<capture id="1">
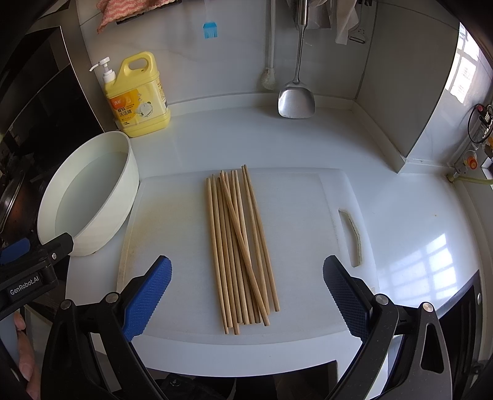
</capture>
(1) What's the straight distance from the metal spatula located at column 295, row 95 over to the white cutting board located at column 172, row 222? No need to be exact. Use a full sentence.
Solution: A string stretched from the metal spatula located at column 295, row 95 to the white cutting board located at column 172, row 222 would measure 38 centimeters.
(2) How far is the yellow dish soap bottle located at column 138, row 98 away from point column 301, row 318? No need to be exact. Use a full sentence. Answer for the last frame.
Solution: The yellow dish soap bottle located at column 138, row 98 and point column 301, row 318 are 52 centimeters apart.
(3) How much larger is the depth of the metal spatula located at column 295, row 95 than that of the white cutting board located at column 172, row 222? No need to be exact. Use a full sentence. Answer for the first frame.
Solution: The metal spatula located at column 295, row 95 sits deeper in the scene than the white cutting board located at column 172, row 222, by 10 centimeters.
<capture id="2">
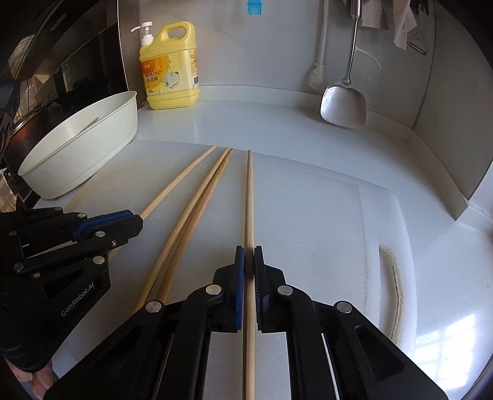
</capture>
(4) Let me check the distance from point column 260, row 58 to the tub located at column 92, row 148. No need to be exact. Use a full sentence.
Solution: The 3D distance between point column 260, row 58 and the tub located at column 92, row 148 comes to 38 centimeters.
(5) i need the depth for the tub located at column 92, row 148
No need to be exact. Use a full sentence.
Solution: The distance from the camera to the tub located at column 92, row 148 is 18 centimeters.
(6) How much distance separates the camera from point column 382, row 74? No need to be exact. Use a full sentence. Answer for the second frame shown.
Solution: The distance from the camera to point column 382, row 74 is 26 centimeters.
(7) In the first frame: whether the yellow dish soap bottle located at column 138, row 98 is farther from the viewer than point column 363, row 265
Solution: Yep
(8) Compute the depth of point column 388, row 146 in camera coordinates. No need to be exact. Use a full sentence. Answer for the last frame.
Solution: Point column 388, row 146 lies at roughly 29 centimeters from the camera.
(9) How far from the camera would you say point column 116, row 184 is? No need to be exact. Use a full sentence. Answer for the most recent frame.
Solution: Point column 116, row 184 appears at a camera distance of 19 centimeters.
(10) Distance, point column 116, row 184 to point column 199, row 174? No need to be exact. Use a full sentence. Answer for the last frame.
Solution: Point column 116, row 184 and point column 199, row 174 are 11 centimeters apart.
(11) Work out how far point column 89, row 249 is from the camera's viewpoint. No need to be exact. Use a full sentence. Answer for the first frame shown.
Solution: Looking through the camera, point column 89, row 249 is about 23 centimeters away.
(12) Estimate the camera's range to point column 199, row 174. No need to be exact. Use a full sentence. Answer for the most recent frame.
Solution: Judging by eye, point column 199, row 174 is 19 centimeters from the camera.
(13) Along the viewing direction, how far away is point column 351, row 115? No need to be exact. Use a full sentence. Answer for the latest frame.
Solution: The estimated depth of point column 351, row 115 from the camera is 29 centimeters.
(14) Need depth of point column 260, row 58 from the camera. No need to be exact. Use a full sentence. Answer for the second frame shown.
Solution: From the lens, point column 260, row 58 is about 32 centimeters away.
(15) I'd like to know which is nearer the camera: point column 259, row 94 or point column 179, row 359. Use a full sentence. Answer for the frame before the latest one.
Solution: Between point column 259, row 94 and point column 179, row 359, the lens is nearest to point column 179, row 359.
